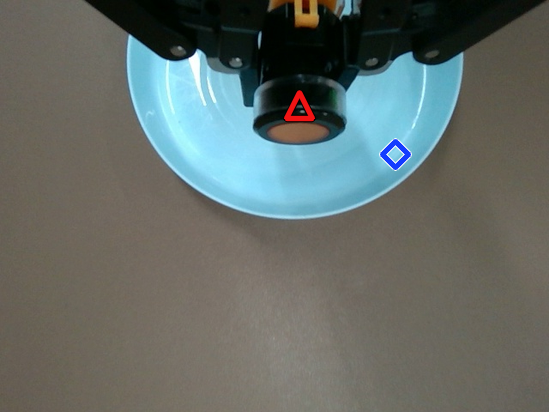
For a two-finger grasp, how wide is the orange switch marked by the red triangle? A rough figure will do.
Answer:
34 millimeters
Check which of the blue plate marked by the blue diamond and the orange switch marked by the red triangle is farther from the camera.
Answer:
the blue plate
